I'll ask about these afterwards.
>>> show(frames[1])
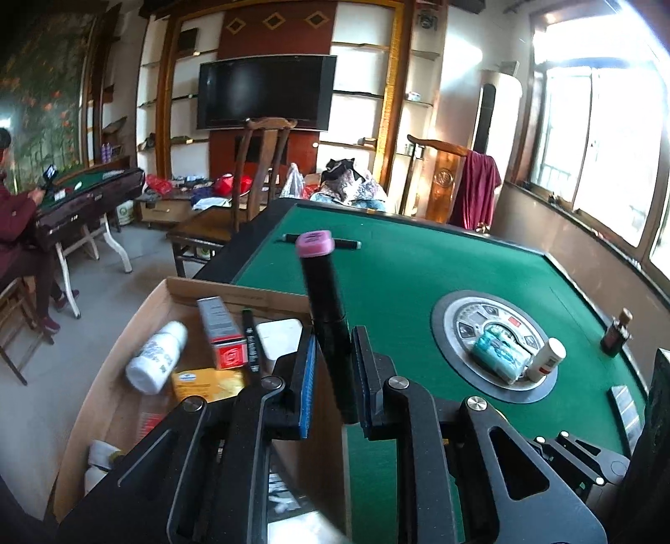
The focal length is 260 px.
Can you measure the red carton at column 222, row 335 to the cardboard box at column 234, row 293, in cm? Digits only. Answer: 8.6
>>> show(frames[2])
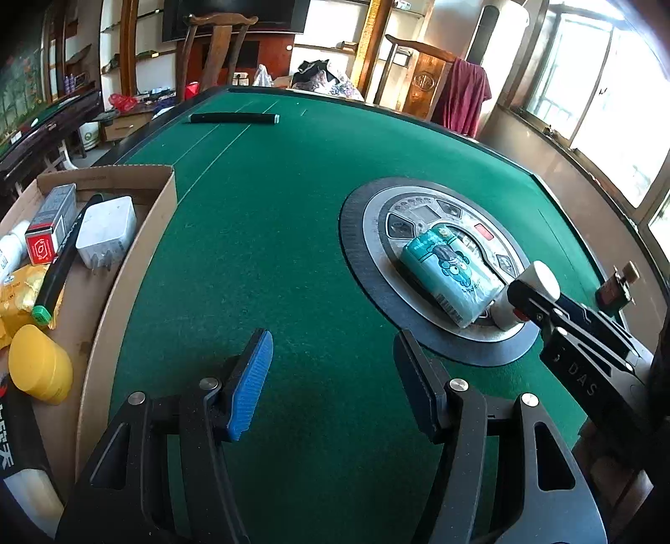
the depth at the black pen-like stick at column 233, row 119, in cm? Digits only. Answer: 31.4
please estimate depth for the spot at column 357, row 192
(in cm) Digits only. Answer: 24.5
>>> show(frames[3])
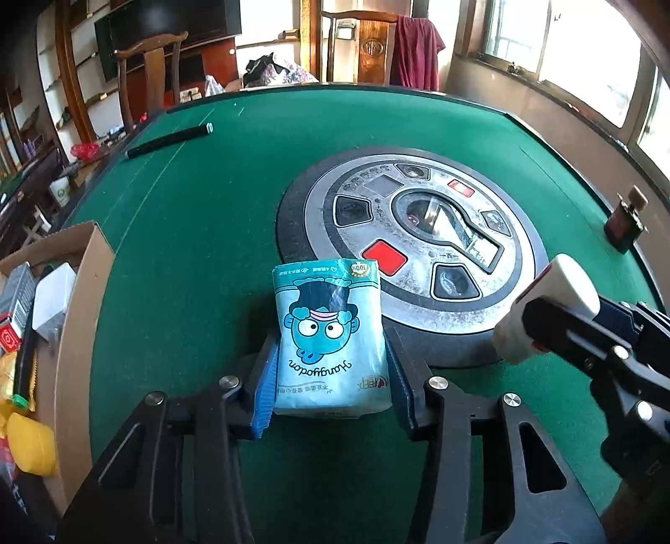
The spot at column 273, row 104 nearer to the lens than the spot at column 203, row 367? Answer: no
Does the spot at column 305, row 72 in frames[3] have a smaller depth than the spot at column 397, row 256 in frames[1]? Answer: no
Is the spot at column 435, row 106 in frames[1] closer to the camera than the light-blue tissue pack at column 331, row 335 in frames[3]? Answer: no
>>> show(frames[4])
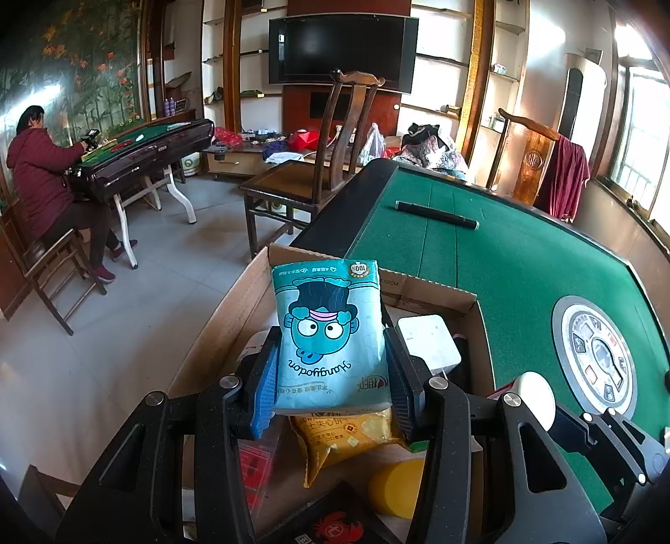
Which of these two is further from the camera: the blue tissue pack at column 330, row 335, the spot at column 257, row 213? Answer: spot at column 257, row 213
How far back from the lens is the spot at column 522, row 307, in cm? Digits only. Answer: 25.4
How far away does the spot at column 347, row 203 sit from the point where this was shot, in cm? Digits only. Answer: 39.9
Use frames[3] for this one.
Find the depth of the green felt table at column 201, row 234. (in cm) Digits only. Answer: 17.2
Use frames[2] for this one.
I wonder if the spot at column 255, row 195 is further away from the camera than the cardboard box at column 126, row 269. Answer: yes
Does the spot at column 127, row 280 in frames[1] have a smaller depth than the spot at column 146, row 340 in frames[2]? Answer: no
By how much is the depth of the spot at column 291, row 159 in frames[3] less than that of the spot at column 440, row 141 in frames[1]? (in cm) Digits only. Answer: 88.7
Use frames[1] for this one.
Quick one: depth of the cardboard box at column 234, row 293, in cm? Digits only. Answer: 27.9
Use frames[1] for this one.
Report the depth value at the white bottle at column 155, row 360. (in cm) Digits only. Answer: 16.6
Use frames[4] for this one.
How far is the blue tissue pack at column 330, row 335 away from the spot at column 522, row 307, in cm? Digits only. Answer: 28.1
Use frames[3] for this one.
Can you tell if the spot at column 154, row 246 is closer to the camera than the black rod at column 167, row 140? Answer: yes
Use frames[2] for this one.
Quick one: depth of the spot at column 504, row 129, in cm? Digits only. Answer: 135.3
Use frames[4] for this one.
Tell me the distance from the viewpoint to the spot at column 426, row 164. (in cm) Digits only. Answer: 159.2
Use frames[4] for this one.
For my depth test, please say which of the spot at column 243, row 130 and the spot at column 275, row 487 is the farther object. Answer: spot at column 243, row 130
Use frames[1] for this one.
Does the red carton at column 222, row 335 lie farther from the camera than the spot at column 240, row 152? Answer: no
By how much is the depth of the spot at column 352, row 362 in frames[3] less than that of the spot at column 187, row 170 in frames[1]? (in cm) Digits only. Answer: 213.9
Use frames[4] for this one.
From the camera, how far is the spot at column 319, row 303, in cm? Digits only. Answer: 11.2
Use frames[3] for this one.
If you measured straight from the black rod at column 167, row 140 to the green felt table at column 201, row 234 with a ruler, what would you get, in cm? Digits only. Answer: 23.1
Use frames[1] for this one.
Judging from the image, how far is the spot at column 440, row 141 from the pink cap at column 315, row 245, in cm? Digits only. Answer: 134.7
